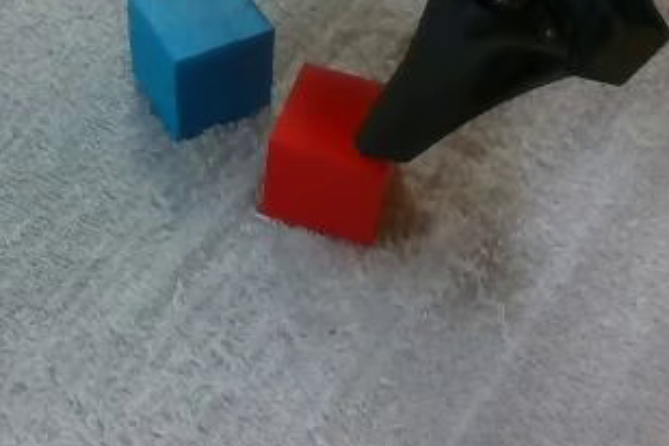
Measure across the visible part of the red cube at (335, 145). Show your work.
Actual size ≈ 5.1 cm
Edges: (312, 229), (355, 77)
Apparent size = √((355 - 312)² + (229 - 77)²) = 158 px
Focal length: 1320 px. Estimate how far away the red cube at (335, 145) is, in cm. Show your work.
Depth = focal length · actual size / apparent size = 1320 · 5.1 / 158 = 42.6 cm
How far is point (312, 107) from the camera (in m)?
0.416
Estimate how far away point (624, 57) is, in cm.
32.2
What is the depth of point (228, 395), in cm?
38.7
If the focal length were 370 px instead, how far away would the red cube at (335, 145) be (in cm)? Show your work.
Depth = focal length · actual size / apparent size = 370 · 5.1 / 158 = 11.9 cm
